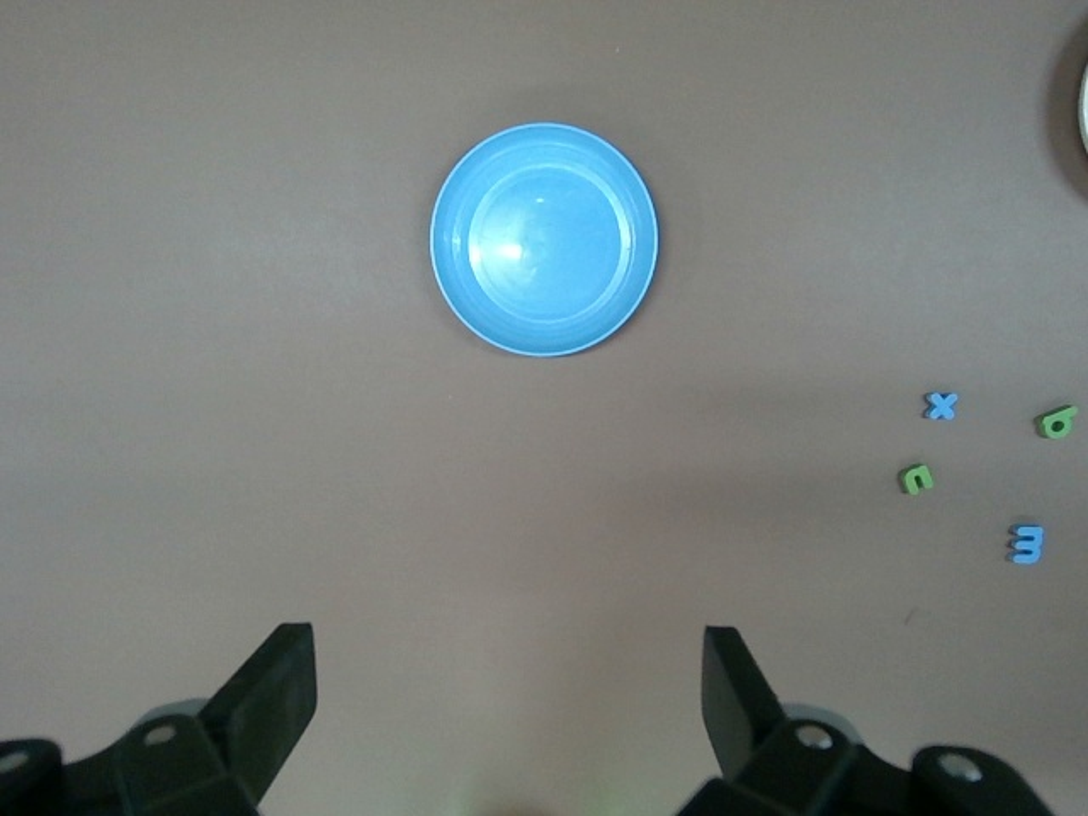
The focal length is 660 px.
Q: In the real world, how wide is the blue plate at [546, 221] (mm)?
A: 197 mm
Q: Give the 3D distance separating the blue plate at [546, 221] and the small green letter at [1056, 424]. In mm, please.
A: 507 mm
